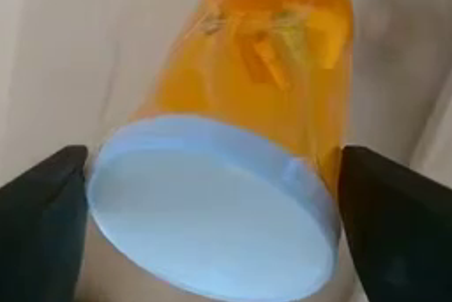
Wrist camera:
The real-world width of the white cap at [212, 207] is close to 0.041 m.
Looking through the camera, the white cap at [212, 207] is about 0.093 m away.
